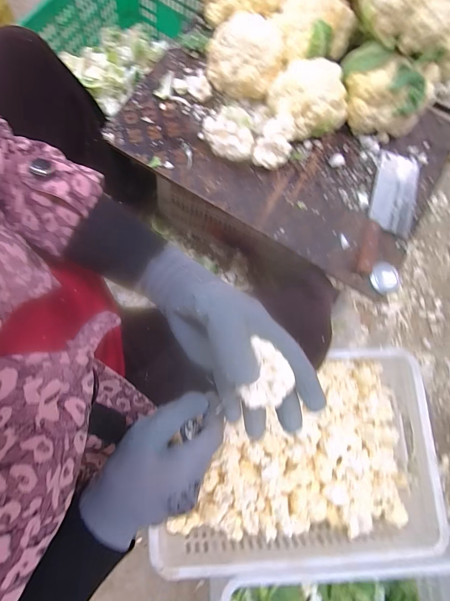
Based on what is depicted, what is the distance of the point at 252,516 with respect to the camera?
0.67 metres

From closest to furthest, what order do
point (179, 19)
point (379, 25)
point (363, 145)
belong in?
1. point (379, 25)
2. point (363, 145)
3. point (179, 19)

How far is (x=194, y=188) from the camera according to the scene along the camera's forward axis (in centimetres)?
65.9

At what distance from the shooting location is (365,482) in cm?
74.9

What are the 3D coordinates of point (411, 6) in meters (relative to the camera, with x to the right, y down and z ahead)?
(0.326, -0.526, 0.559)

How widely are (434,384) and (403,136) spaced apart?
2.309 ft

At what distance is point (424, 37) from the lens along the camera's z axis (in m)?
0.58

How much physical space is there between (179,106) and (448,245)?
984mm

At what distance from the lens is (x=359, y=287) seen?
2.340ft

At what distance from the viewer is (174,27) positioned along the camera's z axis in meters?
0.92

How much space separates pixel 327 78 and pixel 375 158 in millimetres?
224

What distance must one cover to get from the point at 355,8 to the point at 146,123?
50.9cm

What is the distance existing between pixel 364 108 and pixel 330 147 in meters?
0.10

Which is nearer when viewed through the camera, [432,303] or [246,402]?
[246,402]

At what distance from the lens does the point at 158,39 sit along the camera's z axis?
966 millimetres

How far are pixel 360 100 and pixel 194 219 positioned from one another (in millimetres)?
470

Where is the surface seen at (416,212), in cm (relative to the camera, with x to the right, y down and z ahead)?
(43.2, -21.0, 76.8)

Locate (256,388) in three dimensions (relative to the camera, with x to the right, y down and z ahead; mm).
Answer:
(24, 74, 288)

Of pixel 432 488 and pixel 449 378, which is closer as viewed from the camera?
pixel 432 488

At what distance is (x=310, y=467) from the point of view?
2.379 ft

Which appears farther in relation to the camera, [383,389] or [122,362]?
[383,389]

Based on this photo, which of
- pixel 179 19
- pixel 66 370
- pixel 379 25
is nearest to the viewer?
pixel 66 370

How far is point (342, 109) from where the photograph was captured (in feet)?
2.28
